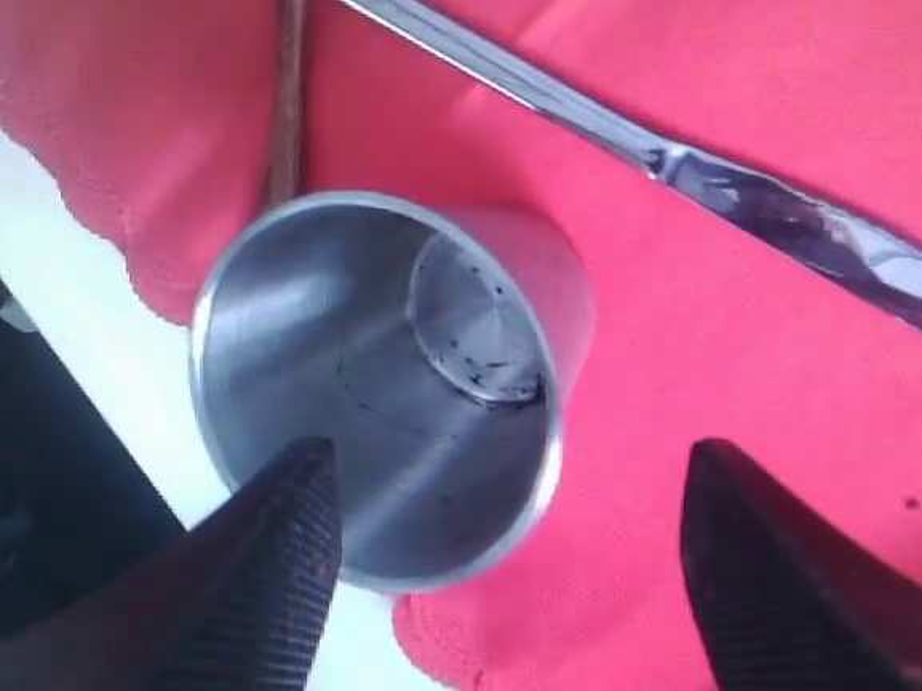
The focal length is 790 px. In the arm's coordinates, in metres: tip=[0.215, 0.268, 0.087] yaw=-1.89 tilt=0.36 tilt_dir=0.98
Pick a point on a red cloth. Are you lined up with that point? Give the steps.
Red cloth: at (847, 58)
Spot straight below the gripper: (552, 443)
Gap right in the image ≈ 0.043 m
Gap up in the image ≈ 0.067 m
Image right, in the arm's axes = (cos(yaw), sin(yaw)) = (cos(-1.89), sin(-1.89)) = (-0.314, -0.949)
Image up, in the arm's axes = (-sin(yaw), cos(yaw)) = (0.949, -0.314)
Move = gap right * image right + gap up * image up = 0.043 * (-0.314, -0.949) + 0.067 * (0.949, -0.314) = (0.050, -0.062) m
Goal = tip + move = (0.215, 0.268) + (0.050, -0.062) = (0.265, 0.206) m
Length of the move = sqrt(0.050^2 + (-0.062)^2) = 0.080 m
Lined up (within 0.02 m)? 0.080 >= 0.02, so no
